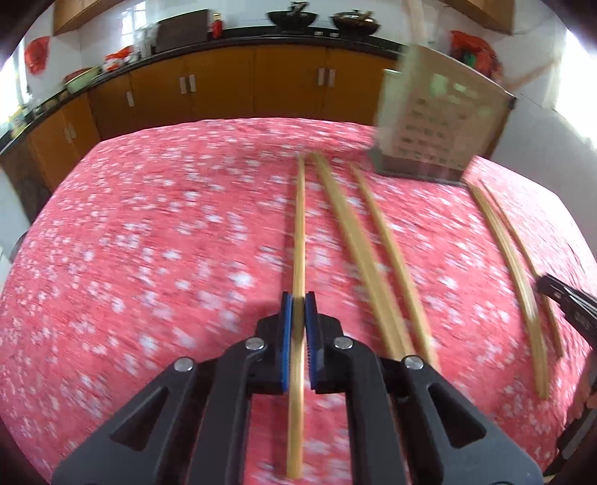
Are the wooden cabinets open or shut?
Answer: Shut
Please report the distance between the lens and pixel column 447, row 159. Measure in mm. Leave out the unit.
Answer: 206
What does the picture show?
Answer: A black gripper reaches over a table with a red and white patterned cloth, several wooden sticks and a perforated container, with kitchen cabinets behind.
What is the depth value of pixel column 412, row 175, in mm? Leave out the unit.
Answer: 225
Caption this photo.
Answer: Robot gripper over wooden sticks
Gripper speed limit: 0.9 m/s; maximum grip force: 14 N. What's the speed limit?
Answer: The gripper speed limit is 0.9 m/s.
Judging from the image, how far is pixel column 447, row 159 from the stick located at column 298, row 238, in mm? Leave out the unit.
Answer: 198
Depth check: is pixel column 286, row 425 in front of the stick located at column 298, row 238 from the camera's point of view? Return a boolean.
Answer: True
